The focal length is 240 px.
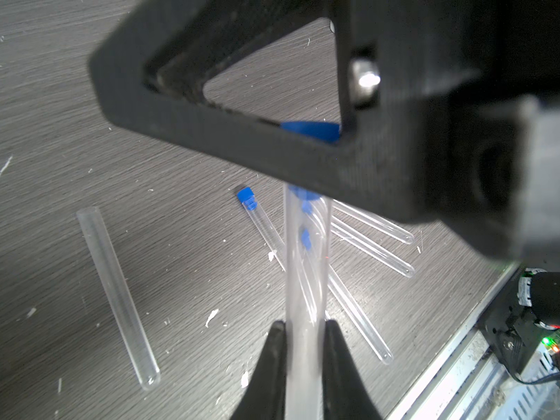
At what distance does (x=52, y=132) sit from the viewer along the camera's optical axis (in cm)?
23.0

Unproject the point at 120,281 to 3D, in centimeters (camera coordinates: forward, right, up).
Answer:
(21.4, -13.4, -5.7)

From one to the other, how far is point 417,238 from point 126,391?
323mm

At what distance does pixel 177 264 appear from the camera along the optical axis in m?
0.227

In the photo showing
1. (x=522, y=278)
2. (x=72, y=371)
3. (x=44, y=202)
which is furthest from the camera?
(x=522, y=278)

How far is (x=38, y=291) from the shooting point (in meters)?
0.204

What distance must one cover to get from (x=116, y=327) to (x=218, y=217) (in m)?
0.117

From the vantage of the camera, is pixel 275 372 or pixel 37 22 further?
pixel 37 22

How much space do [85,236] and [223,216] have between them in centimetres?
11.4

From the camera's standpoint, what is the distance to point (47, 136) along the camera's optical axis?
229mm

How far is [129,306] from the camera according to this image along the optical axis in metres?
0.212

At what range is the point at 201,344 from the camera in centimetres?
21.7

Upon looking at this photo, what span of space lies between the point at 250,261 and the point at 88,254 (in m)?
0.137

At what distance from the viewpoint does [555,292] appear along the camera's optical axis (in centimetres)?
25.4

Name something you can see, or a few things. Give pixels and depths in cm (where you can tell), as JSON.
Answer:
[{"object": "uncapped tube", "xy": [118, 294], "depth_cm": 21.1}, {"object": "clear test tube", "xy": [307, 277]}]

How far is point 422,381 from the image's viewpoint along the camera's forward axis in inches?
9.75

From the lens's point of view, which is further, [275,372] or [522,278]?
[522,278]

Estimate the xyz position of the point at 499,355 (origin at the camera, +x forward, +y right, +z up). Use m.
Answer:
(0.267, 0.265, -0.165)
